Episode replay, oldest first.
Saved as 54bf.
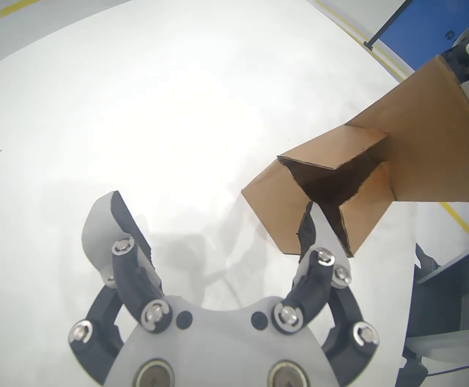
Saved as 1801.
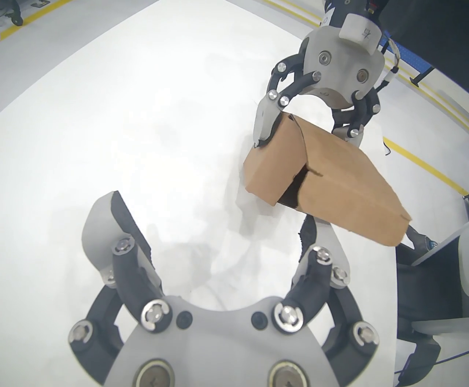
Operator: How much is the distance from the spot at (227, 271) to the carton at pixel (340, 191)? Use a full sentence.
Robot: The spot at (227, 271) and the carton at pixel (340, 191) are 13.6 centimeters apart.
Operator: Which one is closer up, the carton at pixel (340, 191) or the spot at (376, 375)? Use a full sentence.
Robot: For the carton at pixel (340, 191) versus the spot at (376, 375), closer to the camera is the carton at pixel (340, 191).
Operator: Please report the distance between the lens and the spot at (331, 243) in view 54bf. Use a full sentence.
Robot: The spot at (331, 243) in view 54bf lies at roughly 8.4 centimeters from the camera.
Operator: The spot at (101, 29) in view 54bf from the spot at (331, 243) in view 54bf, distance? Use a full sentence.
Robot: The actual distance between the spot at (101, 29) in view 54bf and the spot at (331, 243) in view 54bf is close to 32.7 centimeters.
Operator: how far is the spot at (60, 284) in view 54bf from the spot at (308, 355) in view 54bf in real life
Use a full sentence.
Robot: The estimated distance from the spot at (60, 284) in view 54bf to the spot at (308, 355) in view 54bf is 15.9 centimeters.
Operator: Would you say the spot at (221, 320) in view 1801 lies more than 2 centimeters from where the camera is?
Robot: yes
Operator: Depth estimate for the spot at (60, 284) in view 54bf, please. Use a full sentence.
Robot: The camera depth at the spot at (60, 284) in view 54bf is 11.8 centimeters.
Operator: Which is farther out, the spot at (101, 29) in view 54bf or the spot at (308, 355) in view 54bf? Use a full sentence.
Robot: From the camera's viewpoint, the farther of the spot at (101, 29) in view 54bf and the spot at (308, 355) in view 54bf is the spot at (101, 29) in view 54bf.
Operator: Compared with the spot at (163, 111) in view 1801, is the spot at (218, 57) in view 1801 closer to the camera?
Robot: no
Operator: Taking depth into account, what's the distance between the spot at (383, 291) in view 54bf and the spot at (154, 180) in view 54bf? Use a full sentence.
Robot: The distance separating the spot at (383, 291) in view 54bf and the spot at (154, 180) in view 54bf is roughly 30.9 centimeters.
